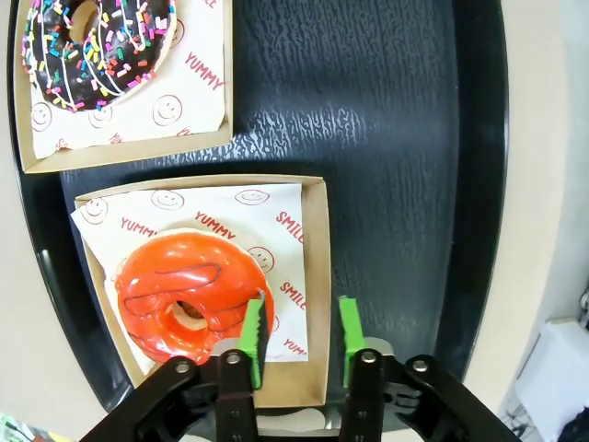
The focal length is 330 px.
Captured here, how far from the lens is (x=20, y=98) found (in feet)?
0.436

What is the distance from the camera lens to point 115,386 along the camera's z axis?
228 millimetres

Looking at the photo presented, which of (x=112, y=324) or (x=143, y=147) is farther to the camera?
(x=112, y=324)

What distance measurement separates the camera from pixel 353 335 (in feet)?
0.384

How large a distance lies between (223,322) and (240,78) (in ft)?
0.416

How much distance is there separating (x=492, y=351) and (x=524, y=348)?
0.125ft

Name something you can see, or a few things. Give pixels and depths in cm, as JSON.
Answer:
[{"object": "red donut", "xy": [184, 295], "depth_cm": 16.1}]

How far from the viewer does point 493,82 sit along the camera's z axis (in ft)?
0.474

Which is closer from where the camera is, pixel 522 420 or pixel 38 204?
pixel 38 204

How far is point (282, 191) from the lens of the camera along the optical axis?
0.166m

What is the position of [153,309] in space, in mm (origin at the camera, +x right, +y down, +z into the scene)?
(-76, 44, 165)

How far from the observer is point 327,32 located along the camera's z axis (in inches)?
6.11

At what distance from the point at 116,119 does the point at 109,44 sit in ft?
0.151

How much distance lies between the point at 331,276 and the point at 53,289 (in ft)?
0.618

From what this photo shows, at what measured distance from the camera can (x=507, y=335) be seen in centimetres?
22.9

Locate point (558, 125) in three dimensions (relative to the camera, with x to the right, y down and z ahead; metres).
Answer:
(0.182, -0.071, 0.172)

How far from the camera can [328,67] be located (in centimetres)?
16.2
